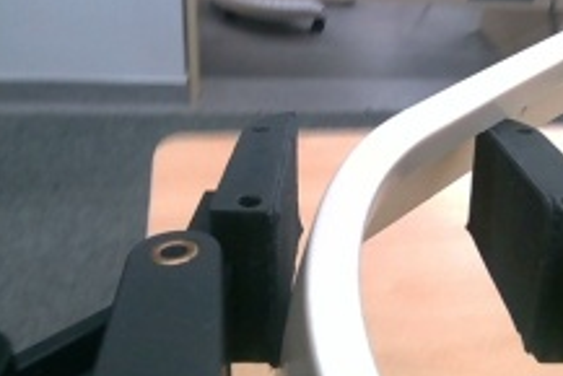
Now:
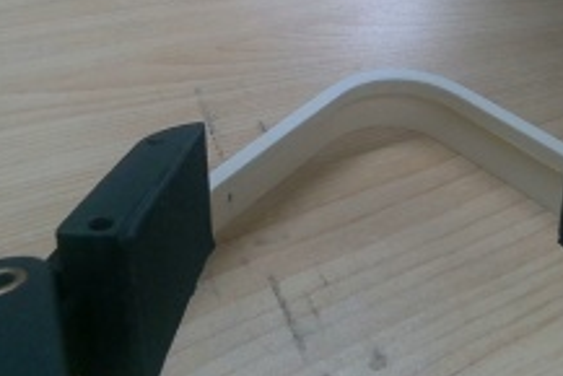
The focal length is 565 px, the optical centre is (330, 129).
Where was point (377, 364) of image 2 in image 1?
out of view
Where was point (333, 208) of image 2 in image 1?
out of view
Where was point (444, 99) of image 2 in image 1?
out of view
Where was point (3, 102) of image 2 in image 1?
out of view
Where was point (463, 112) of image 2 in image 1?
out of view
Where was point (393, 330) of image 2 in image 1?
out of view
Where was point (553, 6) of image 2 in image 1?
out of view
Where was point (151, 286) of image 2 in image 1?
on the gripper
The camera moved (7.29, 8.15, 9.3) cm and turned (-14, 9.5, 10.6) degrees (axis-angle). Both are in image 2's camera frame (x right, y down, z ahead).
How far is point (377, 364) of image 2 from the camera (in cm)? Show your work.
In image 1: out of view, so can't triangulate
Depth ~ 17.6 cm
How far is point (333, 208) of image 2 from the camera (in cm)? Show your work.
In image 1: out of view, so can't triangulate
Depth ~ 21.6 cm
